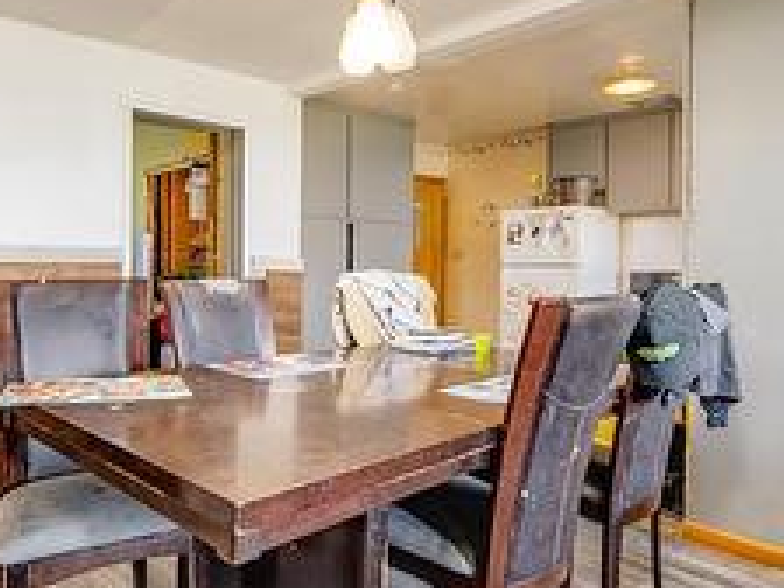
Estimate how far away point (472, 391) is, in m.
1.75
